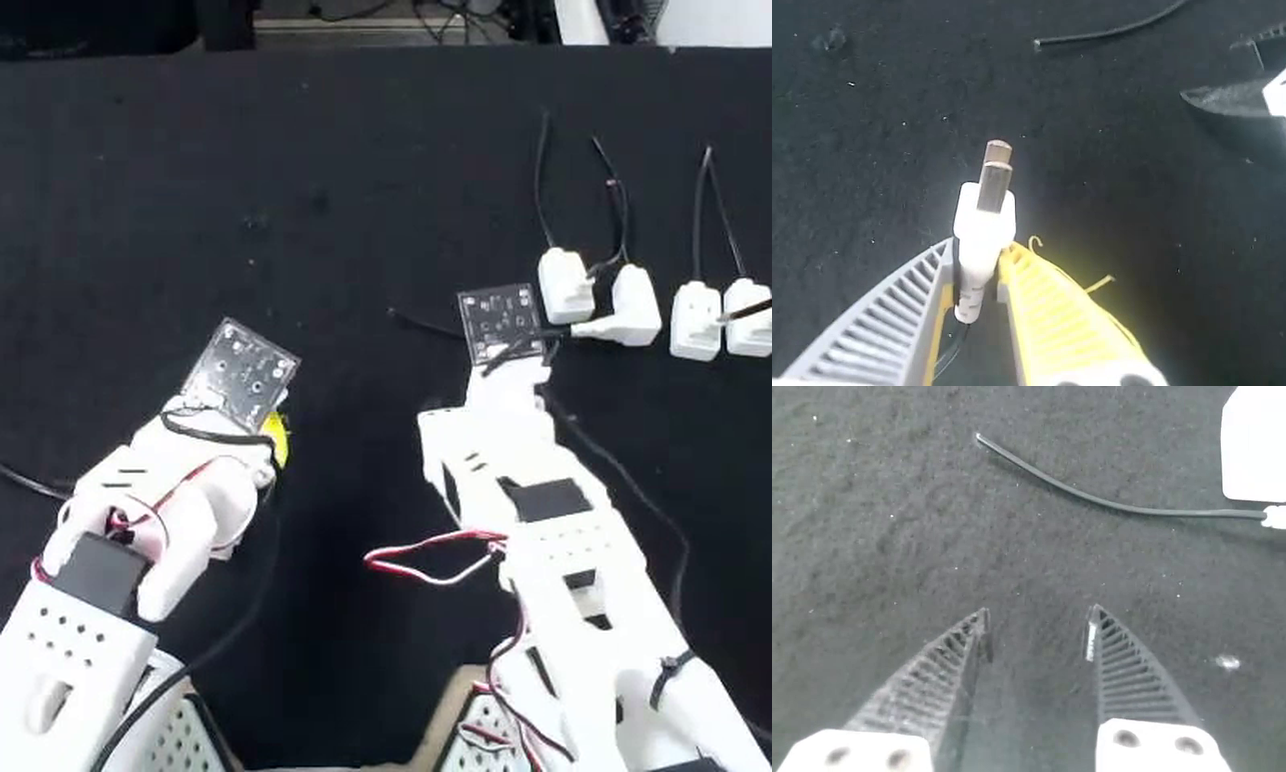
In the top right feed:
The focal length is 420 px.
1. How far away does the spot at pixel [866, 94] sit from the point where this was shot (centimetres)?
25.4 cm
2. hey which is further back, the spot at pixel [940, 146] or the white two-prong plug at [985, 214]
the spot at pixel [940, 146]
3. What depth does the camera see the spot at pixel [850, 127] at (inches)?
9.7 in
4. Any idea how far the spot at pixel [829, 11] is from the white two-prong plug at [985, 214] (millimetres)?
247 mm
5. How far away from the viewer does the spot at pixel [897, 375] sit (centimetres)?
7.8 cm
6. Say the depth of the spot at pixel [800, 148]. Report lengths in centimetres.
24.2 cm
